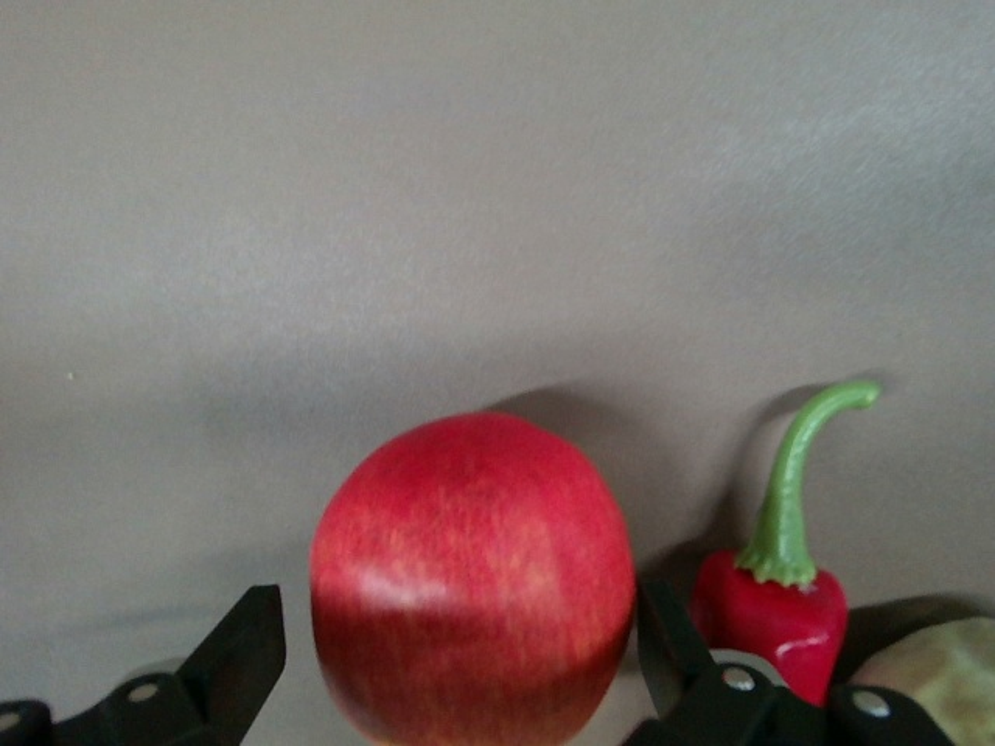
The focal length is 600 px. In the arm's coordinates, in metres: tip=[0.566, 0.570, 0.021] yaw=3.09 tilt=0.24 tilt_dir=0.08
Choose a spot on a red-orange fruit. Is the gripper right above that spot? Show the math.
Red-orange fruit: at (467, 582)
Spot straight below the gripper: (461, 594)
Error right in the image ≈ 0.016 m
Error up in the image ≈ 0.028 m
Image right, in the arm's axes = (cos(yaw), sin(yaw)) = (cos(3.09), sin(3.09)) = (-0.999, 0.052)
Image up, in the arm's axes = (-sin(yaw), cos(yaw)) = (-0.052, -0.999)
Move = error right · image right + error up · image up = 0.016 · (-0.999, 0.052) + 0.028 · (-0.052, -0.999) = (-0.017, -0.027) m
Target = tip + move = (0.566, 0.570) + (-0.017, -0.027) = (0.549, 0.543) m
Distance to move = √((-0.017)² + (-0.027)²) = 0.032 m
Lined up (within 0.02 m)? 0.032 ≥ 0.02, so no
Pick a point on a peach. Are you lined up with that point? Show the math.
Peach: at (936, 670)
Spot straight below the gripper: (461, 594)
Error right in the image ≈ 0.115 m
Error up in the image ≈ -0.006 m
Image right, in the arm's axes = (cos(yaw), sin(yaw)) = (cos(3.09), sin(3.09)) = (-0.999, 0.052)
Image up, in the arm's axes = (-sin(yaw), cos(yaw)) = (-0.052, -0.999)
Move = error right · image right + error up · image up = 0.115 · (-0.999, 0.052) + (-0.006) · (-0.052, -0.999) = (-0.115, 0.012) m
Target = tip + move = (0.566, 0.570) + (-0.115, 0.012) = (0.451, 0.582) m
Distance to move = √((-0.115)² + 0.012²) = 0.116 m
Lined up (within 0.02 m)? 0.116 ≥ 0.02, so no
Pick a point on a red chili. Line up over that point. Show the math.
Red chili: at (778, 614)
Spot straight below the gripper: (461, 594)
Error right in the image ≈ 0.080 m
Error up in the image ≈ 0.006 m, after correcting for the viewing angle (in raw pixels, the point is below the landing spot)
Image right, in the arm's axes = (cos(yaw), sin(yaw)) = (cos(3.09), sin(3.09)) = (-0.999, 0.052)
Image up, in the arm's axes = (-sin(yaw), cos(yaw)) = (-0.052, -0.999)
Move = error right · image right + error up · image up = 0.080 · (-0.999, 0.052) + 0.006 · (-0.052, -0.999) = (-0.080, -0.002) m
Target = tip + move = (0.566, 0.570) + (-0.080, -0.002) = (0.486, 0.568) m
Distance to move = √((-0.080)² + (-0.002)²) = 0.080 m
Lined up before moving (within 0.02 m)? 0.080 ≥ 0.02, so no
